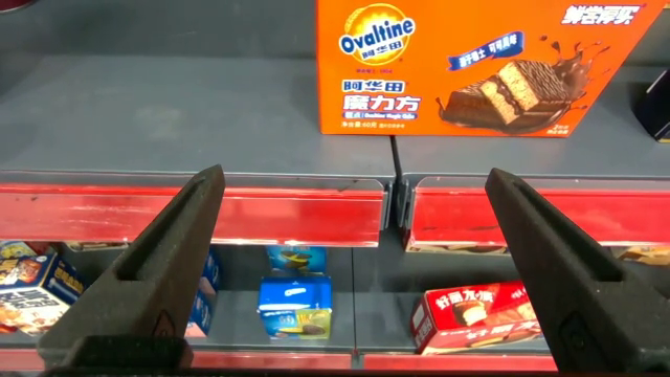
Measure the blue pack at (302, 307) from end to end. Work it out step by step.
Physical size ≈ 9.9 cm
Edge pixels: (258, 307), (331, 307)
Size in the image = 331 - 258 = 73 px
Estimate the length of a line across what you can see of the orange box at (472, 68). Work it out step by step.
Physical size ≈ 17.3 cm
Edge pixels: (318, 68), (617, 68)
Size in the image = 617 - 318 = 299 px
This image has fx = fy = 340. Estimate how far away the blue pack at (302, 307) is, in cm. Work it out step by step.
Depth = focal length * physical size / size in the image = 340 * 9.9 / 73 = 46.1 cm
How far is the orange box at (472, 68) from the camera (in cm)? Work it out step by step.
Depth = focal length * physical size / size in the image = 340 * 17.3 / 299 = 19.7 cm
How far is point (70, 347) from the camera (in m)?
0.062
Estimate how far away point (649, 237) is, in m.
0.225
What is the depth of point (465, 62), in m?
0.196
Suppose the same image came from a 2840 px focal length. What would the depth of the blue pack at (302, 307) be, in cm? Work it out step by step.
Depth = focal length * physical size / size in the image = 2840 * 9.9 / 73 = 385.2 cm
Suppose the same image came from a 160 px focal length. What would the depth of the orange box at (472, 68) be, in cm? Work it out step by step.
Depth = focal length * physical size / size in the image = 160 * 17.3 / 299 = 9.3 cm
